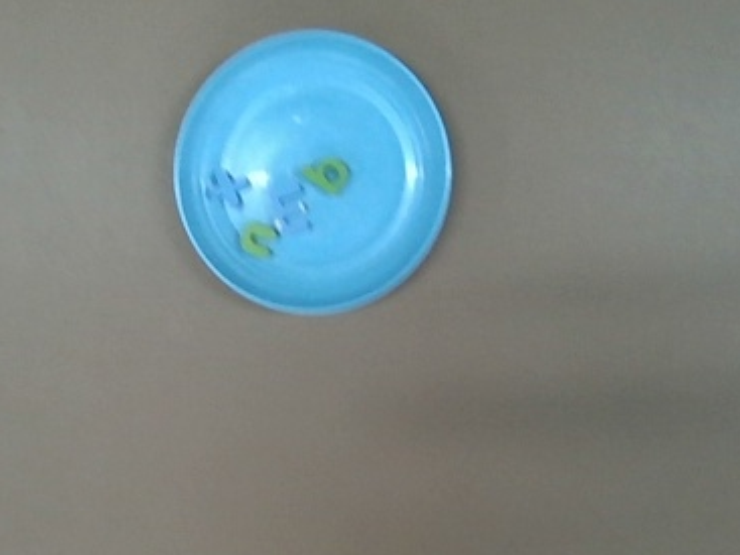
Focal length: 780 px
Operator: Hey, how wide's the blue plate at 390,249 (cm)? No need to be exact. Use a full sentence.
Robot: From the image, the width of the blue plate at 390,249 is estimated at 20cm.
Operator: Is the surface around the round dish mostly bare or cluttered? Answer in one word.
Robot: Bare
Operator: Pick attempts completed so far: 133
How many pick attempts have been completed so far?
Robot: 133 pick attempts
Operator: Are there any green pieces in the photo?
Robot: Yes, there are green pieces in it.
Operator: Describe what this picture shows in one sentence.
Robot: A round blue plate holding a few small green and blue letter-like pieces sits on a plain brownish-grey surface.
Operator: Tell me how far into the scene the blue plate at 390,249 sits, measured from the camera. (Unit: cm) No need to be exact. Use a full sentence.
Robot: The distance between the camera and the blue plate at 390,249 comes out to 58cm.
